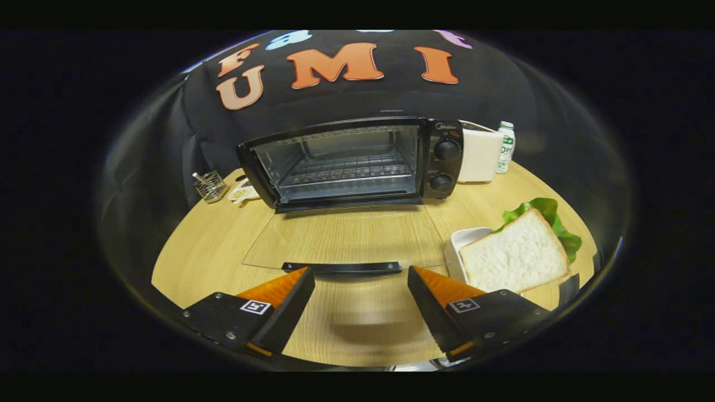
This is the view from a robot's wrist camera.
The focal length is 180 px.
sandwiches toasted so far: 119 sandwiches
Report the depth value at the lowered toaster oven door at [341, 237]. 0.308 metres.
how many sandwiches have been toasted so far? 119 sandwiches have been toasted so far.
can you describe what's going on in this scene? a two-fingered gripper is reaching over a round-looking wooden table toward a black toaster oven with its door open. there's bread with some leafy greens on the right, and a small wire rack on the left. a dark backdrop behind it all has big letters on it, including some that spell umi.
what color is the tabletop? the tabletop is a light wood tan color.
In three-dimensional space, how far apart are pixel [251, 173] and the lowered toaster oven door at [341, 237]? 0.213 metres.
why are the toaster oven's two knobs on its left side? they're actually on the right side
